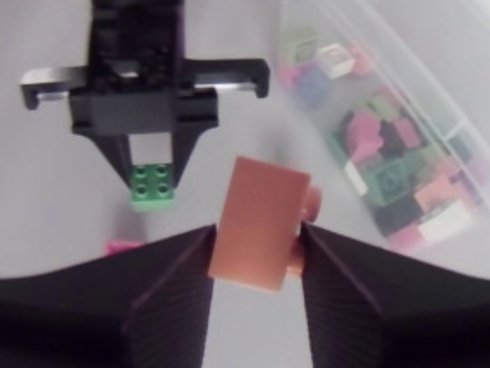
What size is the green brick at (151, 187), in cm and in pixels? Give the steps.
Physical span ≈ 3.2 cm
Edge pixels: (150, 166), (153, 209)
Span in the image = sqrt((153 - 150)^2 + (209 - 166)^2) = 43 px
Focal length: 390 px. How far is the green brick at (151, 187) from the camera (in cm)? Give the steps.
Distance = focal length * physical span / span in the image = 390 * 3.2 / 43 = 29.0 cm
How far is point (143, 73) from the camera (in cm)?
22.4
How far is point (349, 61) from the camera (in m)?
0.280
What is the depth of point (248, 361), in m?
0.266
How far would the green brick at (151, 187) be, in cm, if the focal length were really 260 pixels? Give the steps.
Distance = focal length * physical span / span in the image = 260 * 3.2 / 43 = 19.3 cm
